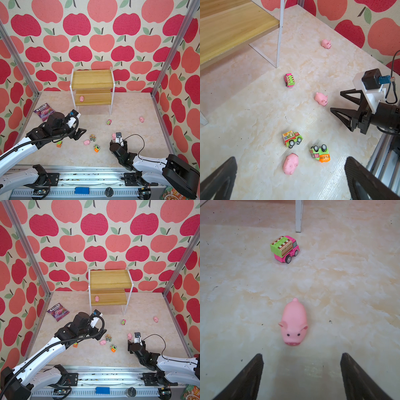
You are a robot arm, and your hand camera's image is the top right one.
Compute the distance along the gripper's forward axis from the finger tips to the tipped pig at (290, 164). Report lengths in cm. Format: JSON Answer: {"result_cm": 11.2}
